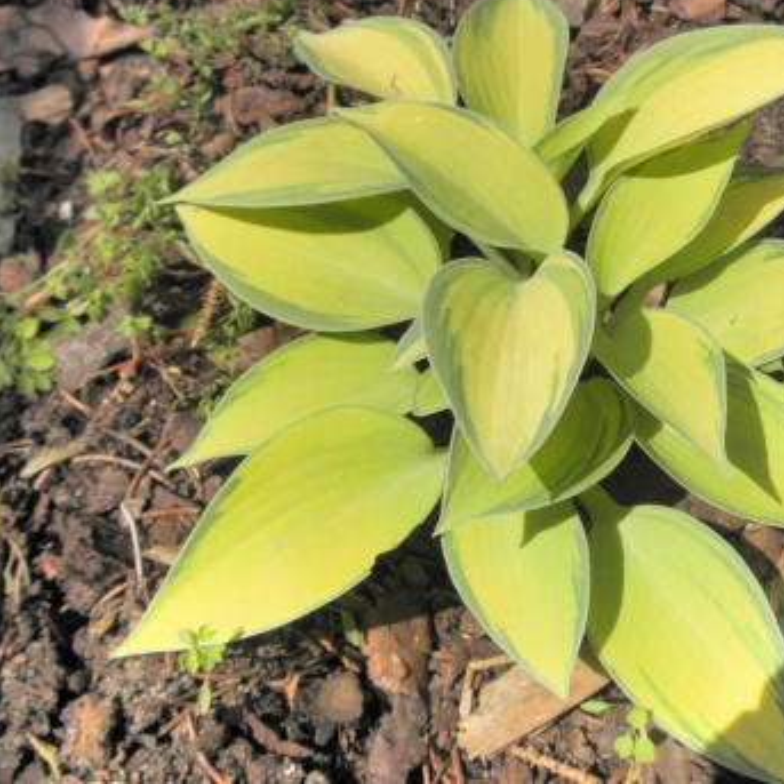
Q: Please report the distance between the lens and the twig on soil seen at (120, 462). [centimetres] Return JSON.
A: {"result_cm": 49}
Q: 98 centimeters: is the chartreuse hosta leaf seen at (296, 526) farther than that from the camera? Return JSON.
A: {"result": false}
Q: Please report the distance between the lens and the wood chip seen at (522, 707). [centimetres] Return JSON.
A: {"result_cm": 45}
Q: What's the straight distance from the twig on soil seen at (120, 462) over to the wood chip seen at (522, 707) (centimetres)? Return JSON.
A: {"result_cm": 18}
